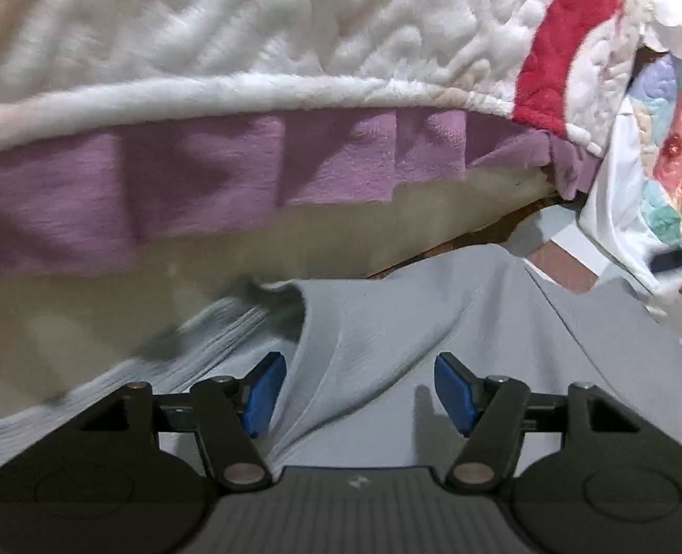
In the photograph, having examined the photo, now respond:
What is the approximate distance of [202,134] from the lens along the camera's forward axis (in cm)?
11.2

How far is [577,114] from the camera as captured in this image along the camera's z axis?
0.721ft

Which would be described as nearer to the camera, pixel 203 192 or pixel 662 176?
pixel 203 192

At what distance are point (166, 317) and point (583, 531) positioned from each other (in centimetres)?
17.7

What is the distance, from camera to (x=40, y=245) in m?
0.098

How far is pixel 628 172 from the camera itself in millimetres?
353

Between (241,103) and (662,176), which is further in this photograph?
(662,176)

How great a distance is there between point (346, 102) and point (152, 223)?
0.084 meters

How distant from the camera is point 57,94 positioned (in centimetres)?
8.3

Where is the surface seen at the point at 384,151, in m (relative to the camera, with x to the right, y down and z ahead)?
(0.020, -0.057, 0.170)

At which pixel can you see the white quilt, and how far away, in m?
(248, 25), 0.101 m

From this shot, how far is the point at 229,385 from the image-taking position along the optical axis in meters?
0.100

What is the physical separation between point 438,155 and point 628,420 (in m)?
0.163

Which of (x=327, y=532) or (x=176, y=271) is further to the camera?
(x=176, y=271)

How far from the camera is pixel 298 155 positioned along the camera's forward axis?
14.3 centimetres

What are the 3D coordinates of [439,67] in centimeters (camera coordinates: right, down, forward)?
(4.6, -9.9, 16.1)

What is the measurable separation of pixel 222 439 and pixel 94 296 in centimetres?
10.5

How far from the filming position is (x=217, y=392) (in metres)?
0.093

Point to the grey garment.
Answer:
[421,323]
